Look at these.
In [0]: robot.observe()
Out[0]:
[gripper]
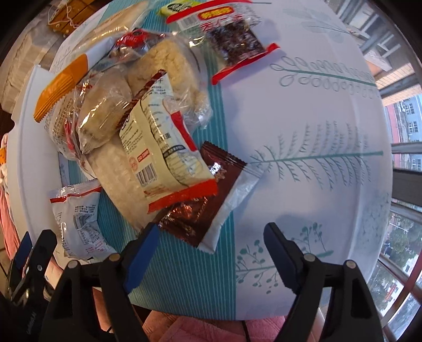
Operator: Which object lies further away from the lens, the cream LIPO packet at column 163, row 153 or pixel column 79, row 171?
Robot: Pixel column 79, row 171.
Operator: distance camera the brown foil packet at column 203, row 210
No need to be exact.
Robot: Roughly 14 centimetres.
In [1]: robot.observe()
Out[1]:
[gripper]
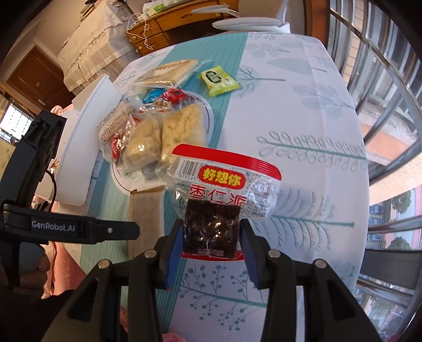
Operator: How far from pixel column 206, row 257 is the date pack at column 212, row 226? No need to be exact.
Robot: Roughly 2 centimetres.
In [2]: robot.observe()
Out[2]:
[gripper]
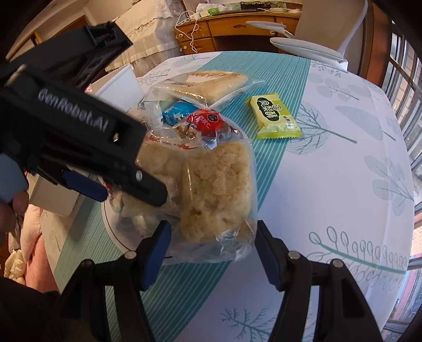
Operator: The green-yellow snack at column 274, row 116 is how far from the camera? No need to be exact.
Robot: Roughly 15 centimetres.
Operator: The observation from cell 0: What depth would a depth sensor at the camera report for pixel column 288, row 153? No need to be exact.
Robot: Roughly 14 centimetres.
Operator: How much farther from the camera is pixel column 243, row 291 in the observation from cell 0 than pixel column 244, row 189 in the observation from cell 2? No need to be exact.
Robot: 6 centimetres.
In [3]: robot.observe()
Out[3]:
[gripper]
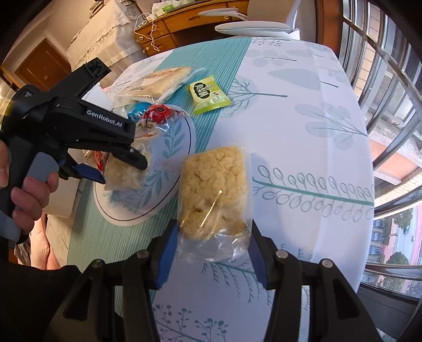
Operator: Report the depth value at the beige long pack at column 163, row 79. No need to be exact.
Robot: Roughly 22 centimetres.
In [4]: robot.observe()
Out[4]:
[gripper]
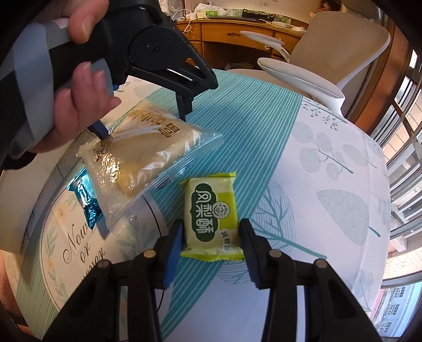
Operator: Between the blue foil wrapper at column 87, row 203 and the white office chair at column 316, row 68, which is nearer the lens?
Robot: The blue foil wrapper.
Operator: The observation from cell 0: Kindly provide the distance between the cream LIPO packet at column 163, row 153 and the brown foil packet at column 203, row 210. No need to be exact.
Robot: Roughly 6 centimetres.
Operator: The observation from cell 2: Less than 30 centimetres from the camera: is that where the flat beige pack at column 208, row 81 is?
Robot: Yes.
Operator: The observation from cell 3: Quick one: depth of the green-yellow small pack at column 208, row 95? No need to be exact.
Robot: Roughly 20 centimetres.
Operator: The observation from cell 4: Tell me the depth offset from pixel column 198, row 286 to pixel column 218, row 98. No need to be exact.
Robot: Roughly 11 centimetres.
